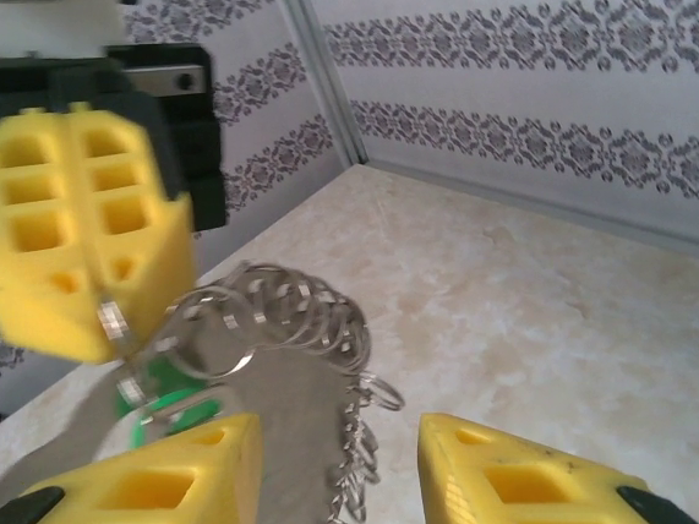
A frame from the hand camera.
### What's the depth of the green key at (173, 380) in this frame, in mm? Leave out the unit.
110

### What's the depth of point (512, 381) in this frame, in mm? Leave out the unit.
451

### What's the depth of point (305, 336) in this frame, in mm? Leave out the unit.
123

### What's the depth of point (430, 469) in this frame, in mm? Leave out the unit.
84

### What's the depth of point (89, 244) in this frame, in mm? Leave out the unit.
109

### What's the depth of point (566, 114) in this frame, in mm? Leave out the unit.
549

